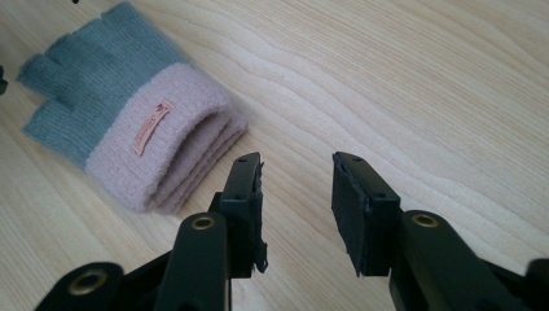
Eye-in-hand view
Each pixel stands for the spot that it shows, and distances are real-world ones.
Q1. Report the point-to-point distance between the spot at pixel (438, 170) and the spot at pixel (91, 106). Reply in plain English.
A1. The 3D distance between the spot at pixel (438, 170) and the spot at pixel (91, 106) comes to 21.8 centimetres.

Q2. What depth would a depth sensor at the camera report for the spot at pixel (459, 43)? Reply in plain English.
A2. Along the camera's viewing axis, the spot at pixel (459, 43) is 18.7 centimetres out.

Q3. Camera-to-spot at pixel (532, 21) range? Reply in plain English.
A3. From the look of it, the spot at pixel (532, 21) is 18.6 centimetres from the camera.

